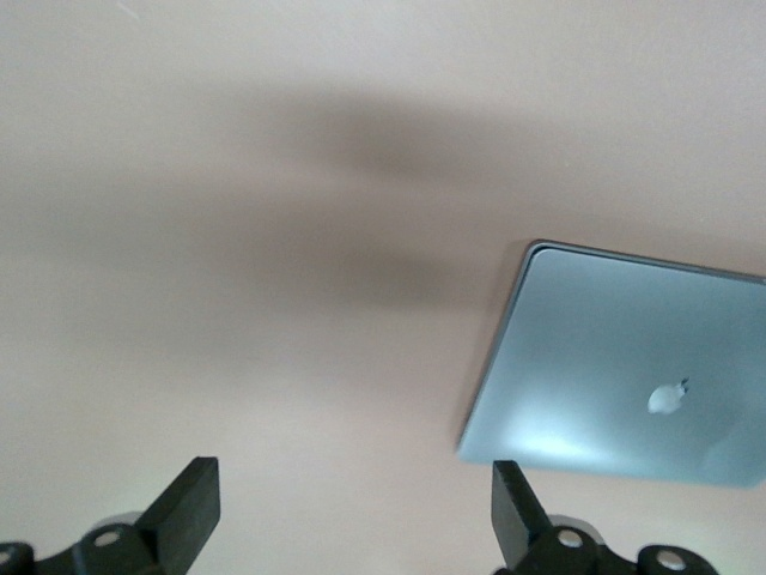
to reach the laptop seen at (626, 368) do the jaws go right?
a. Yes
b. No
a.
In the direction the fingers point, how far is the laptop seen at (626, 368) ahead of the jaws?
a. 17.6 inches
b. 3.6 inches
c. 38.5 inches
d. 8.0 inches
d.
